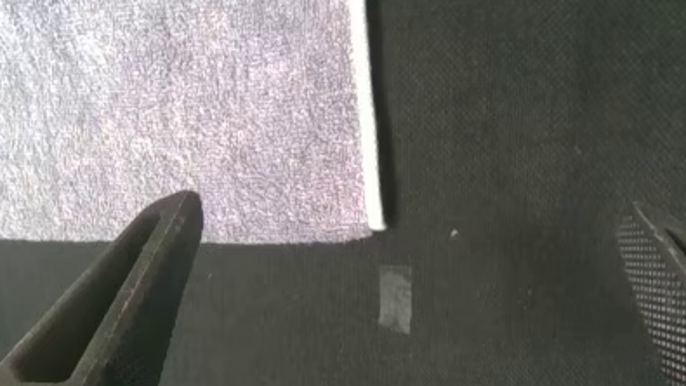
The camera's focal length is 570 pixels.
From where the camera stands, is the point at (292, 134) or the point at (131, 371) closer? the point at (131, 371)
Could you estimate how far the point at (179, 122) is from the camera? Say it as you would aloud. twenty-four centimetres
Where along the depth axis is the point at (372, 310), counting from the camera? Say it as you would aloud. twenty-four centimetres
Of the point at (681, 244) and the point at (129, 35), which lies nearer to the camera? the point at (681, 244)
the depth at the point at (191, 372)? Say it as you would aloud. twenty-eight centimetres
Give the 3D distance separating the point at (131, 371) and the point at (129, 35). Say it as you would aloud. eighteen centimetres
